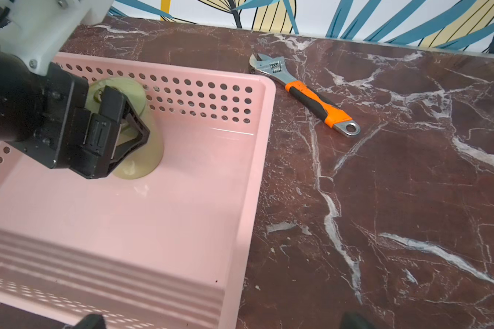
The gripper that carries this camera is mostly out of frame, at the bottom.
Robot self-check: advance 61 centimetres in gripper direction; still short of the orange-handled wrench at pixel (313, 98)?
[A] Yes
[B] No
B
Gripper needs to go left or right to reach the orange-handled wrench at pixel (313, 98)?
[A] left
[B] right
B
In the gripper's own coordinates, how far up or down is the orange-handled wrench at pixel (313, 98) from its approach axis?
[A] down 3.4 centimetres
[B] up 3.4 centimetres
B
